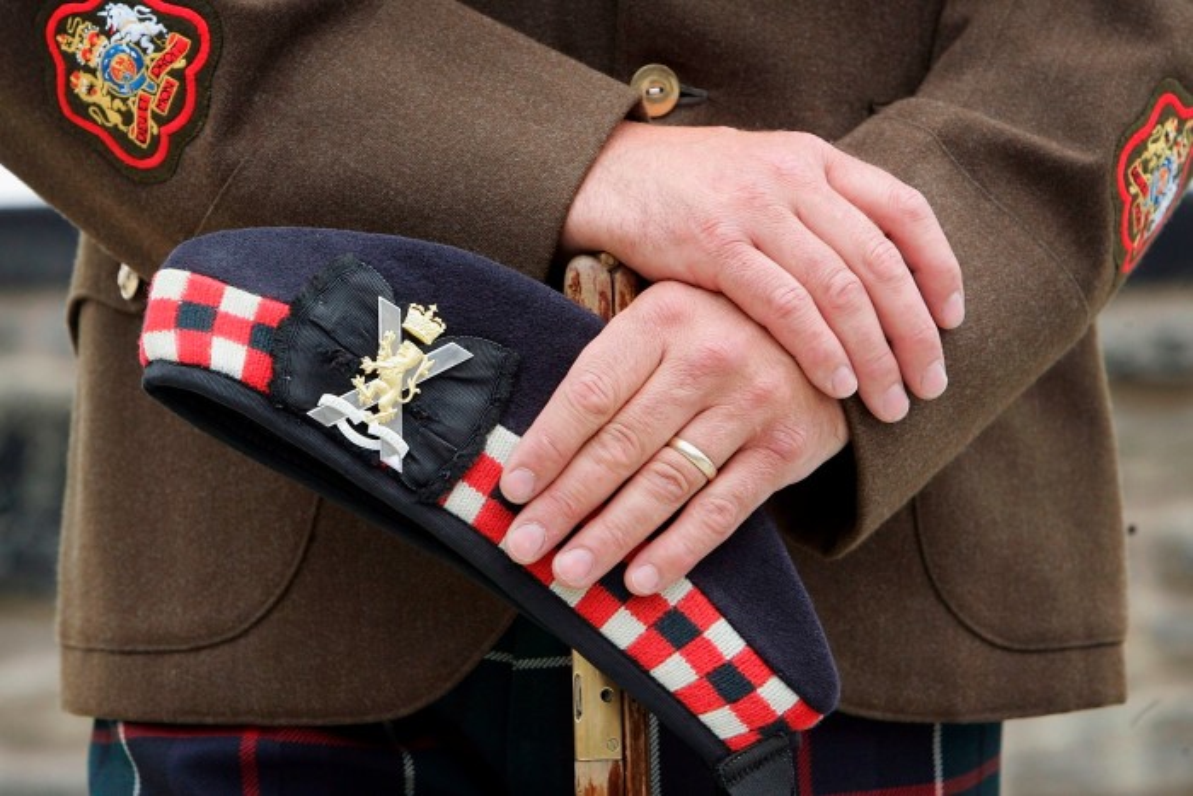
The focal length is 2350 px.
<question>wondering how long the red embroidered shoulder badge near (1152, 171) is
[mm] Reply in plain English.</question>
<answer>I'd put the red embroidered shoulder badge near (1152, 171) at 90 millimetres.</answer>
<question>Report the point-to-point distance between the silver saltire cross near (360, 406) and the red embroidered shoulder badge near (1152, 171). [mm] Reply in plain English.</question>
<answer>approx 404 millimetres</answer>
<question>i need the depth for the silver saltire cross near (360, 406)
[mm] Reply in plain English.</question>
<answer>875 millimetres or so.</answer>
